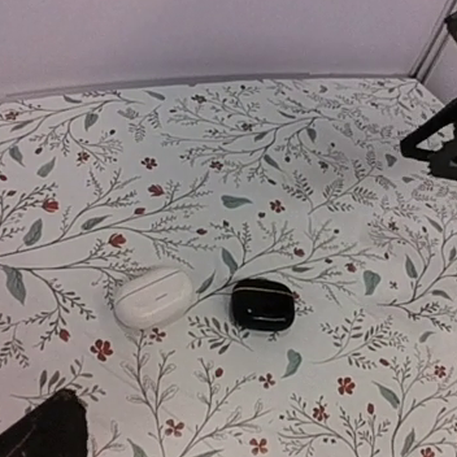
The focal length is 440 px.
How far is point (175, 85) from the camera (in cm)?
56.7
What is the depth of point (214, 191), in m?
0.45
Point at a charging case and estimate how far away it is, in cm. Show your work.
Pixel: (153, 299)
Opposite edges: (141, 275), (166, 324)
Apparent size = √((166 - 141)² + (324 - 275)²) = 55 px
Real size ≈ 4.2 cm
Distance = focal length · real size / apparent size = 440 · 4.2 / 55 = 33.6 cm
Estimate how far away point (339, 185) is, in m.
0.52
